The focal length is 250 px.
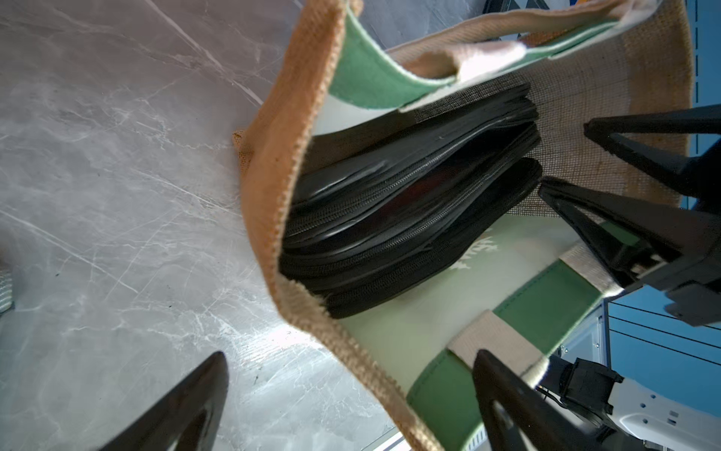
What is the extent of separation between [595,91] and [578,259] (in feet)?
0.447

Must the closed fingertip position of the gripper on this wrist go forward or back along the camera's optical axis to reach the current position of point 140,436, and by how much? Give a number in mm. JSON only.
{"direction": "back", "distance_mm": 37}

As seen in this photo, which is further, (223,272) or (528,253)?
(223,272)

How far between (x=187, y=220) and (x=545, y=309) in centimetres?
31.3

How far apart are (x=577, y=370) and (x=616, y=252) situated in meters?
0.427

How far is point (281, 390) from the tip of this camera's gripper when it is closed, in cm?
26.9

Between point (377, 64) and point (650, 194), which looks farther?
point (650, 194)

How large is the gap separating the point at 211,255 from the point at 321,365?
0.187 metres

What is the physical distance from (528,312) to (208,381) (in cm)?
18.1

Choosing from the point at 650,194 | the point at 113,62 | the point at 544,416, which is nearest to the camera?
the point at 544,416

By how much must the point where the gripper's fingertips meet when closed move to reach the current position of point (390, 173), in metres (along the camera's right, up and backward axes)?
(0.025, 0.083, -0.084)

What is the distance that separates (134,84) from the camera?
0.233 m

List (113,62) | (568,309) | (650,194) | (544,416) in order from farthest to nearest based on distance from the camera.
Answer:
(113,62), (650,194), (568,309), (544,416)

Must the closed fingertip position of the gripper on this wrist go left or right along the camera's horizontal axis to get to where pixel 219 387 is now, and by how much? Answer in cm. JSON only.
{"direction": "left", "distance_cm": 4.7}

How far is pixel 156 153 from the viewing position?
9.55 inches

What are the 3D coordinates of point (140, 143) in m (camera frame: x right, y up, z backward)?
(-0.201, 0.070, -0.237)

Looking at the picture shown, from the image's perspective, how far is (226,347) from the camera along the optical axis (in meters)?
0.277

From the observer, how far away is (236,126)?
0.270 metres

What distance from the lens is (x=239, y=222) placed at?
0.276m

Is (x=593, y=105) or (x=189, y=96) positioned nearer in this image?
(x=593, y=105)

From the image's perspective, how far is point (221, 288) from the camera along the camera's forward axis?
272 mm

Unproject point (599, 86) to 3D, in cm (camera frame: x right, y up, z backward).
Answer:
(20.5, 10.6, -21.0)

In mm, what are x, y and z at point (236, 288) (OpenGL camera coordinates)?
(-130, -68, -278)

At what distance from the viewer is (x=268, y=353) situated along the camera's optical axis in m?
0.296

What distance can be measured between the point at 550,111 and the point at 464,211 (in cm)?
12.5

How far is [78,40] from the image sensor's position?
0.216 metres

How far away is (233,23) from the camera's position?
264 millimetres
